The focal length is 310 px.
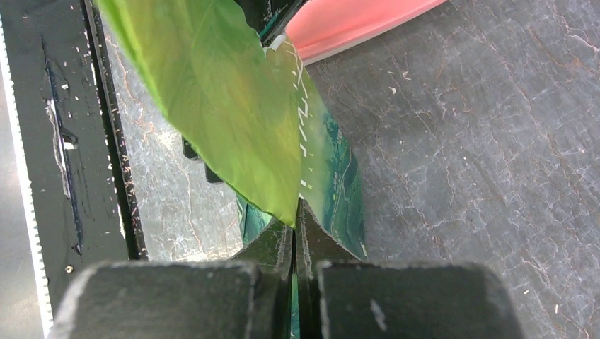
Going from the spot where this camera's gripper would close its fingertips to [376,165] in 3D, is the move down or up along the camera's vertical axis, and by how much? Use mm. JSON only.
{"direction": "up", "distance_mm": 23}

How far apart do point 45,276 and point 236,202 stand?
0.268 m

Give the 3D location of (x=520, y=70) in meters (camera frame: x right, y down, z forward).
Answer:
(0.269, -0.121, 0.366)

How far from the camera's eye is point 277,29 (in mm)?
196

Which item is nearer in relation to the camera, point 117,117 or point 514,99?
point 514,99

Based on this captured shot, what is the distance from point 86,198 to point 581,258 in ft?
1.993

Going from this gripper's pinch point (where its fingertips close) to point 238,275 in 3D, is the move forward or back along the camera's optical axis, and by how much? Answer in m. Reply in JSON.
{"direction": "back", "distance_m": 0.116}

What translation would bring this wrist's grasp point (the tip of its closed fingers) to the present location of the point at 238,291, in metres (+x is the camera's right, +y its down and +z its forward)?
(-0.004, -0.005, -0.117)

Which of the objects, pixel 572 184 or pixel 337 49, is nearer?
pixel 337 49

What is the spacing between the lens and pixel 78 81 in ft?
1.340

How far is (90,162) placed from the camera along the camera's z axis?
40.0 centimetres

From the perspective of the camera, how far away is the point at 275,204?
0.382 feet

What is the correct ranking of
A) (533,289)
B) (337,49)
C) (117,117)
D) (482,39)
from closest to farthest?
(337,49) → (533,289) → (482,39) → (117,117)

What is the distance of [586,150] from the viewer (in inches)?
13.93

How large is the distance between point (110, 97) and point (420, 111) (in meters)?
0.404

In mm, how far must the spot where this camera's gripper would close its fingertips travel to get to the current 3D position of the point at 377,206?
240

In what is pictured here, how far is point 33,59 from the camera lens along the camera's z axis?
41.3 centimetres

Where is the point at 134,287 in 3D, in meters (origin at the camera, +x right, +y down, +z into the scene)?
(-0.018, 0.013, 0.033)

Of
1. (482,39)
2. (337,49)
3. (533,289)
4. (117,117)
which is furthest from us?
(117,117)

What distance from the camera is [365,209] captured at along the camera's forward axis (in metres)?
0.368

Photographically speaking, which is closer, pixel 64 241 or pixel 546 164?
pixel 546 164

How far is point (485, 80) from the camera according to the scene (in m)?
0.369

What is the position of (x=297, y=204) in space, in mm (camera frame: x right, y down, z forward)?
(-1, 15, 132)

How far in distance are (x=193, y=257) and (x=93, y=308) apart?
379mm

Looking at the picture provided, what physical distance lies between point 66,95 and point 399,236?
47.1 cm

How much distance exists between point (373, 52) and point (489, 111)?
0.158m

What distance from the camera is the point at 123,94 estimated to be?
40.5 centimetres
